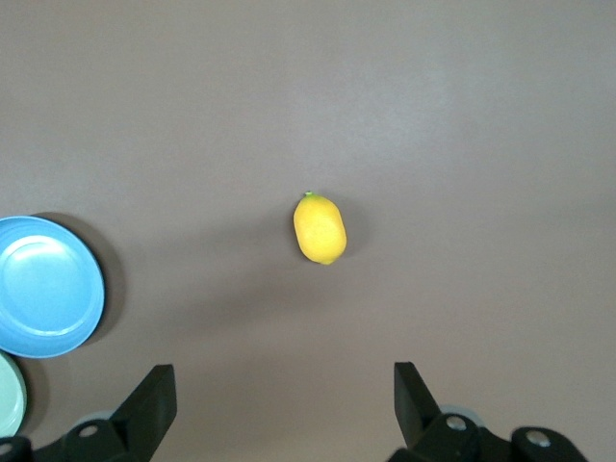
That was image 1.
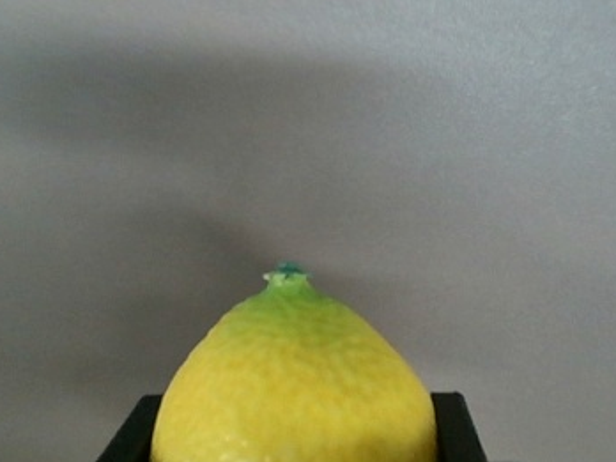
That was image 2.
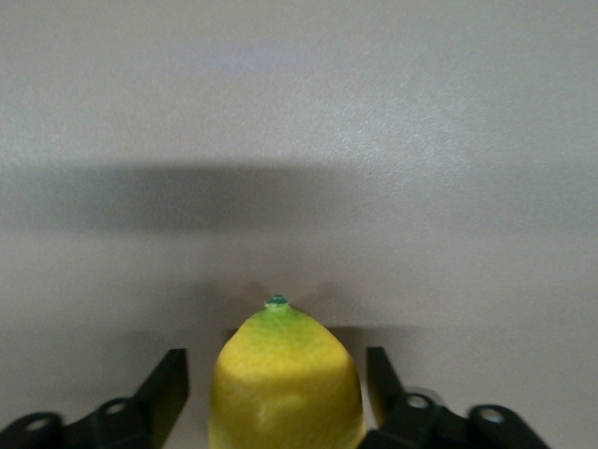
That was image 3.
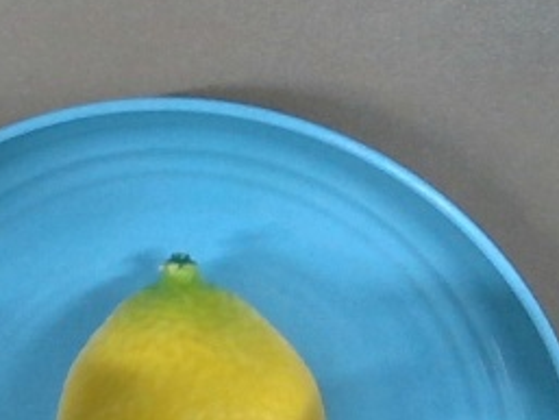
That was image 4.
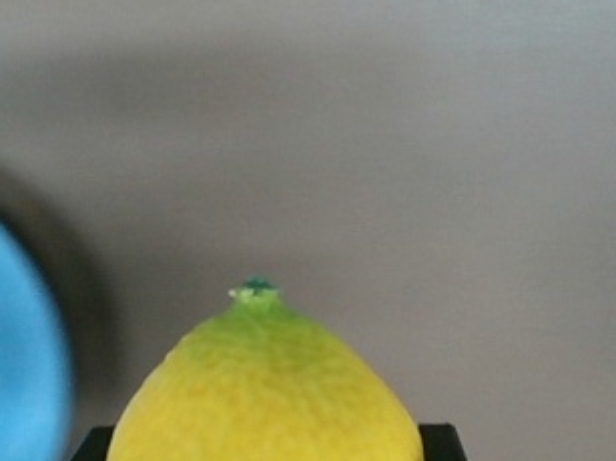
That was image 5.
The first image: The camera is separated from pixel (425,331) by 0.515 m.
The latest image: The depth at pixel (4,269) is 0.330 m.
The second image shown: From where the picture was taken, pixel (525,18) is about 0.221 m away.
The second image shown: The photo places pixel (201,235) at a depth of 0.247 m.
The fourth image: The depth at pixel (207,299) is 0.183 m.
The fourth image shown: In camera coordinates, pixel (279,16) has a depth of 0.206 m.
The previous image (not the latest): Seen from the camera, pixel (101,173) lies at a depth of 0.200 m.
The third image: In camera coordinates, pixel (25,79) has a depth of 0.148 m.
